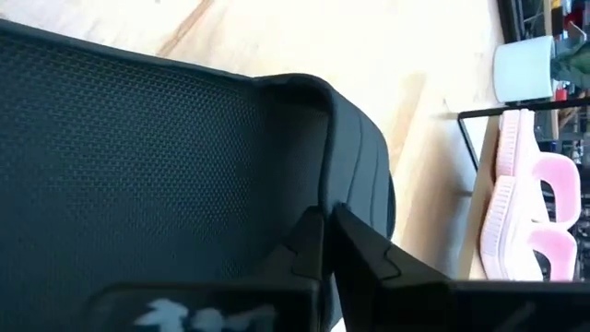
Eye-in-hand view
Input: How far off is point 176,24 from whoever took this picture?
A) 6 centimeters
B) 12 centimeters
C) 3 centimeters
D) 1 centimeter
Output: B) 12 centimeters
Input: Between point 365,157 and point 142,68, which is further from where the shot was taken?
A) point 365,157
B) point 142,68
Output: A) point 365,157
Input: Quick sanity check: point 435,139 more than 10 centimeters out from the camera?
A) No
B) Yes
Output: B) Yes
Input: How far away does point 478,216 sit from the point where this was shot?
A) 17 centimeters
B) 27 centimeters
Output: B) 27 centimeters
